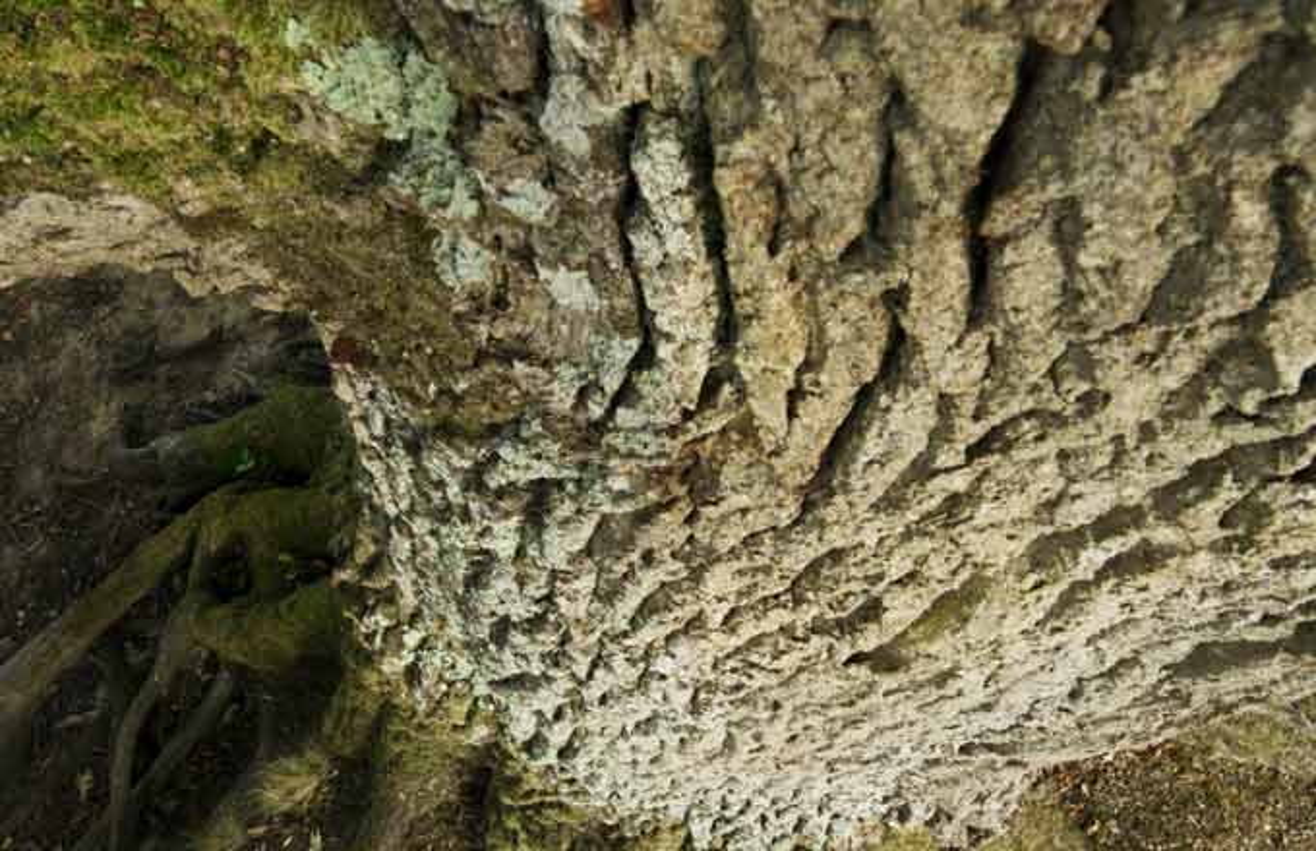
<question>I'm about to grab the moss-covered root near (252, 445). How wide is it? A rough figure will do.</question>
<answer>0.1 metres</answer>
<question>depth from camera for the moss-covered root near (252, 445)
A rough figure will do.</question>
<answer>2.1 metres</answer>
